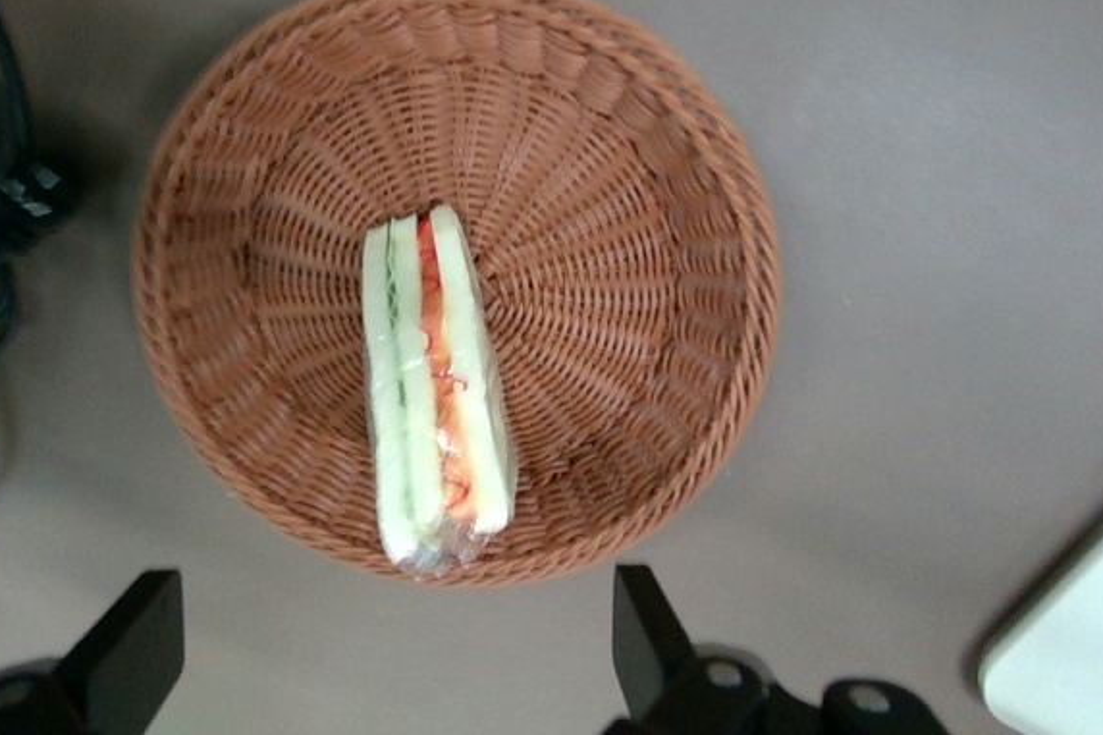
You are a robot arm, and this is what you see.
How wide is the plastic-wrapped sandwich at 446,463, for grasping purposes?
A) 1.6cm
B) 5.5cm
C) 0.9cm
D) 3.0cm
B
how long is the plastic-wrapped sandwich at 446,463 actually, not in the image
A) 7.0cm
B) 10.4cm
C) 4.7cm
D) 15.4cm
D
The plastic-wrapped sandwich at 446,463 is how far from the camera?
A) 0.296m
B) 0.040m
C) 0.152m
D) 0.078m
A
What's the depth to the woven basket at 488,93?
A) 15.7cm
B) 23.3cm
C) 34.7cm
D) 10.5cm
C
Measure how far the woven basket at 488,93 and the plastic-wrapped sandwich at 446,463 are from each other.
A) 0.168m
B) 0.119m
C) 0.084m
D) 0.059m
A
